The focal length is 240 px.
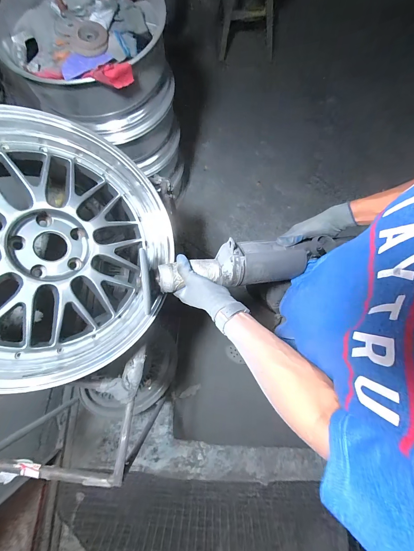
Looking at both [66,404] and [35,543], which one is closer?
[66,404]

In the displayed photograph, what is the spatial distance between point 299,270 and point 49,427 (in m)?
1.24

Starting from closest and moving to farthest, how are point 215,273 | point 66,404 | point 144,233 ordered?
point 215,273 < point 144,233 < point 66,404

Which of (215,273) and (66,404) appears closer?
(215,273)

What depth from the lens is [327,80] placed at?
55.76 inches

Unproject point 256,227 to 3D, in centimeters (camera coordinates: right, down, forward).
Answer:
(28.4, -29.5, 137.4)

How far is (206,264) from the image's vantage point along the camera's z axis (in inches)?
20.74

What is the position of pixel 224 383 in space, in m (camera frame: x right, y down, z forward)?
(0.086, 0.537, 1.255)

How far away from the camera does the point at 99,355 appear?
0.48 metres

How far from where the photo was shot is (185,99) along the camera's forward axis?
164.8 cm

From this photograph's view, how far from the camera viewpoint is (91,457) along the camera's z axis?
115.3 centimetres

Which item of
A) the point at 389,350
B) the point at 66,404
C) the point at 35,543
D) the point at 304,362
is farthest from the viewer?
the point at 35,543

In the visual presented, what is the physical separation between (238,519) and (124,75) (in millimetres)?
1725

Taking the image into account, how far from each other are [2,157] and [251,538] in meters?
1.61

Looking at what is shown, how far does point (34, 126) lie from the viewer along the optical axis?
1.414 ft

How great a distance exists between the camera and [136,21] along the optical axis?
616 millimetres

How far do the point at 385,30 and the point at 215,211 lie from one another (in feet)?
4.37

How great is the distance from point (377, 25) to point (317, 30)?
305 millimetres

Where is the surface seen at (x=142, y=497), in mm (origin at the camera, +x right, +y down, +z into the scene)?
(-302, 1005, 1160)

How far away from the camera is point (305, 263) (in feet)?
1.85

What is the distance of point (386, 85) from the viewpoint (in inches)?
57.76

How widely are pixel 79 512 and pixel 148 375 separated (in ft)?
2.38

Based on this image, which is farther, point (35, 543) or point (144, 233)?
point (35, 543)
